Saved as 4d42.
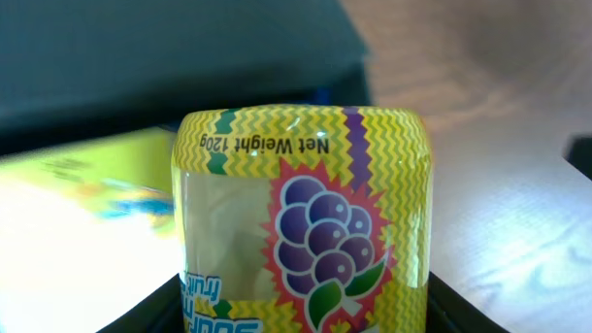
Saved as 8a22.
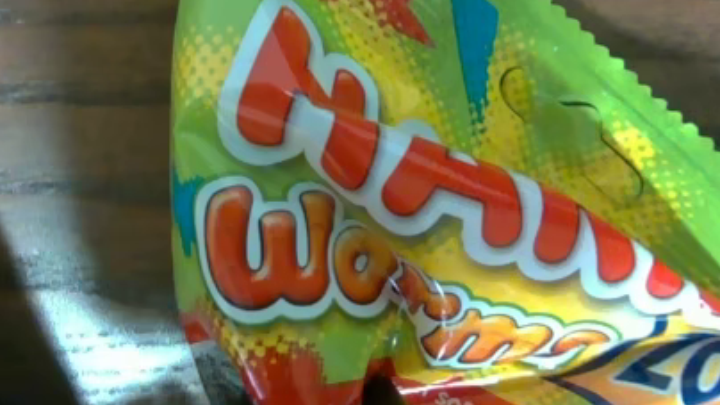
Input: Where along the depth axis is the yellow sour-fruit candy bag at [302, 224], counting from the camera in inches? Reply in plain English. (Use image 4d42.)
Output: Along the camera's viewing axis, the yellow sour-fruit candy bag at [302, 224] is 2.4 inches out.
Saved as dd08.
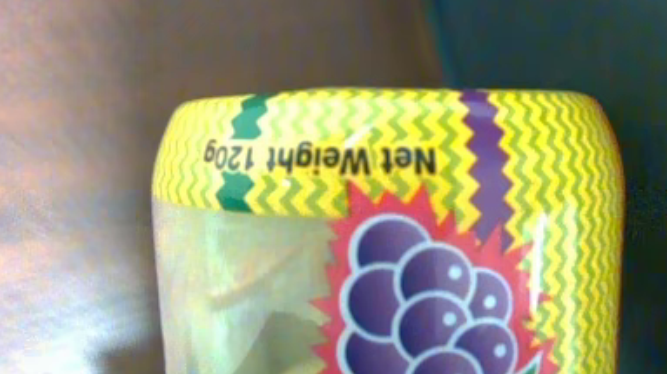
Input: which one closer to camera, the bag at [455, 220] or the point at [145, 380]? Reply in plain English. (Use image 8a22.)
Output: Between the bag at [455, 220] and the point at [145, 380], the one that comes first in depth is the bag at [455, 220].
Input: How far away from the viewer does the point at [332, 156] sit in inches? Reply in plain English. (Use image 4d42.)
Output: The distance from the camera to the point at [332, 156] is 2.4 inches.
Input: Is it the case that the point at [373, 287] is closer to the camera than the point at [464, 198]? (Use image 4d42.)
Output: yes
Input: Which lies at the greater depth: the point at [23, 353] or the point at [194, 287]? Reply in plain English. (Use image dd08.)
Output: As for the point at [23, 353] and the point at [194, 287], the farther away is the point at [23, 353].
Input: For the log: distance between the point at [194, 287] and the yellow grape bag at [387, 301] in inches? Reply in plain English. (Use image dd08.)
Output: The Euclidean distance from the point at [194, 287] to the yellow grape bag at [387, 301] measures 0.9 inches.
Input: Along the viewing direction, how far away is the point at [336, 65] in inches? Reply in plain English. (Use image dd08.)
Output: The distance from the camera to the point at [336, 65] is 5.0 inches.
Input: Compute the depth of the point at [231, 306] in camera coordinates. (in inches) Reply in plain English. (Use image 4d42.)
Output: The estimated depth of the point at [231, 306] from the camera is 2.4 inches.
